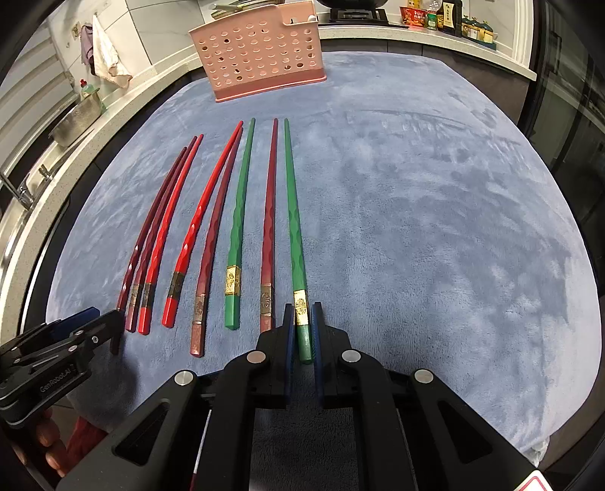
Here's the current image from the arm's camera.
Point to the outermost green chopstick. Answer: <293, 227>
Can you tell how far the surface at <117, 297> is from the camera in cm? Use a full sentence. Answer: In this image, the depth of the surface at <117, 297> is roughly 15.7 cm.
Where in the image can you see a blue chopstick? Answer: I can't answer that: there isn't a blue chopstick in the photo.
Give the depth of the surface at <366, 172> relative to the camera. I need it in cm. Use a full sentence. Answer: The depth at the surface at <366, 172> is 17.3 cm.
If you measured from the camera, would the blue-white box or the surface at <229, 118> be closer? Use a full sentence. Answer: The camera can't see the blue-white box from here.
